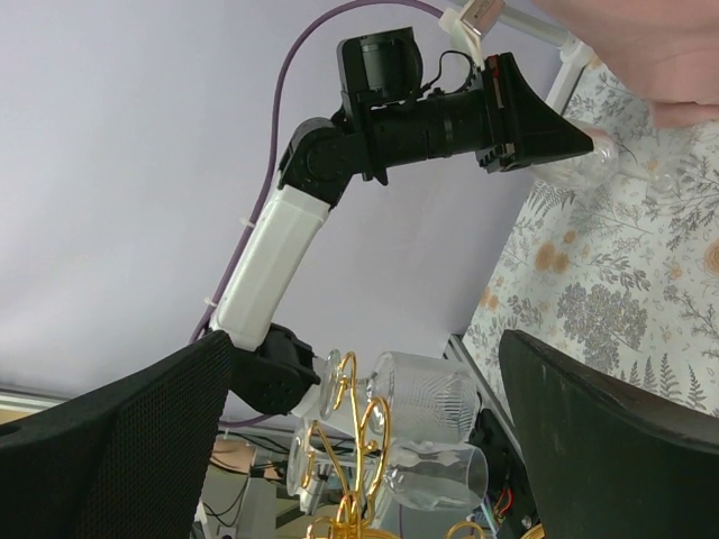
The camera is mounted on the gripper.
<question>I'd like the distance from the camera to point [498, 175].
A: 0.378 m B: 0.830 m C: 0.560 m</question>
<answer>B: 0.830 m</answer>
<question>What's the depth to point [670, 27]?
A: 0.102 m B: 0.402 m C: 0.203 m</question>
<answer>B: 0.402 m</answer>
<question>Out of point [6, 47] and point [336, 129], which one is the farther away?
A: point [336, 129] B: point [6, 47]</question>
<answer>B: point [6, 47]</answer>
<question>How much farther from the viewer is point [437, 271] than point [599, 367]?
A: 0.473 m B: 0.321 m C: 0.696 m D: 0.218 m</question>
<answer>B: 0.321 m</answer>
<question>In three-dimensional space, how far apart are point [483, 321] and point [336, 129]?
A: 1.093 m B: 4.634 m C: 0.531 m D: 2.250 m</question>
<answer>C: 0.531 m</answer>
<question>If I'm looking through this camera, how far away is point [483, 321]?
A: 0.410 m B: 0.850 m C: 0.095 m D: 0.198 m</question>
<answer>B: 0.850 m</answer>
<question>How far is it from point [670, 27] over to point [599, 367]?
A: 0.362 m B: 0.235 m</question>
<answer>A: 0.362 m</answer>
